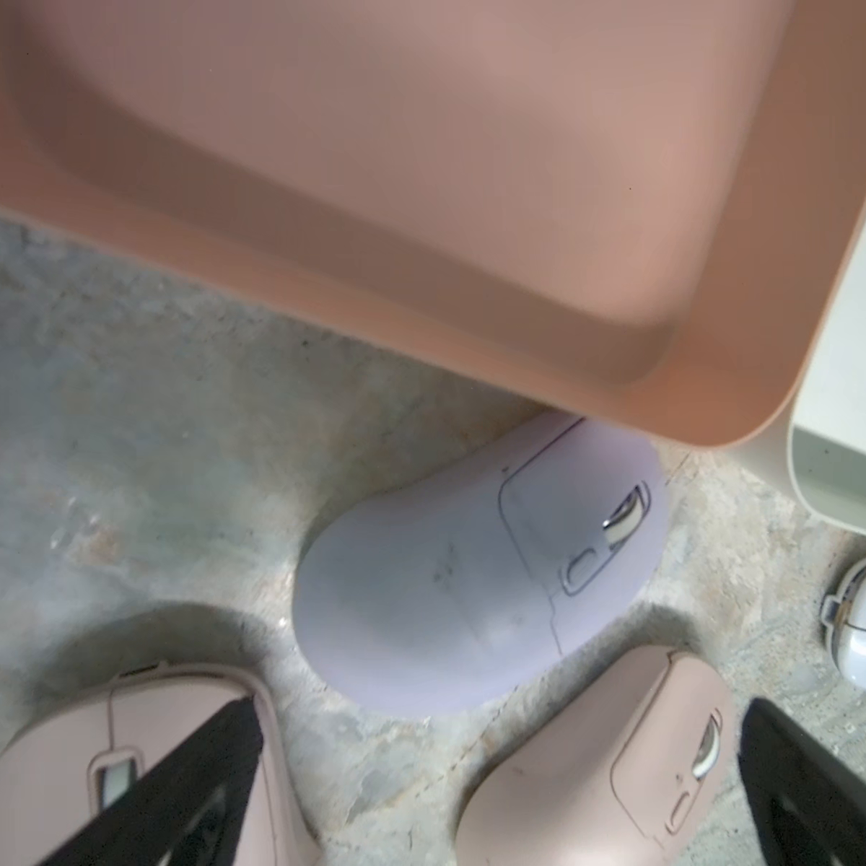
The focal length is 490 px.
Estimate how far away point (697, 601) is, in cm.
18.4
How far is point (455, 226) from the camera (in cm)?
12.6
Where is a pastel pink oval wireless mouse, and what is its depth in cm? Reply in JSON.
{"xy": [604, 792], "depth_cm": 15.1}
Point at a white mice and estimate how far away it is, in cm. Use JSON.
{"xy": [465, 579], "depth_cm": 11.4}
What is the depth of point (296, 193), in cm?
11.4
